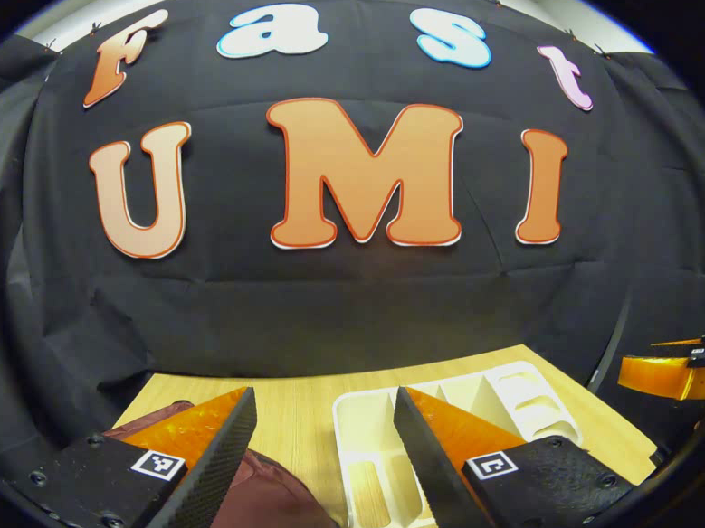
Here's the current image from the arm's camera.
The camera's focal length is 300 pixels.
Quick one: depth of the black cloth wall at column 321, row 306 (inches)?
roughly 22.9 inches
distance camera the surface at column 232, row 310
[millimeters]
roughly 545 millimeters
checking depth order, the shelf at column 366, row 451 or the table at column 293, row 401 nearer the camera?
the shelf
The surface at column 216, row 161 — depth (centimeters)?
roughly 46.4 centimeters
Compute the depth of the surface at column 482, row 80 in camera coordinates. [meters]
roughly 0.467 meters
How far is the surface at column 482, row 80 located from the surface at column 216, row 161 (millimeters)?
roughly 597 millimeters
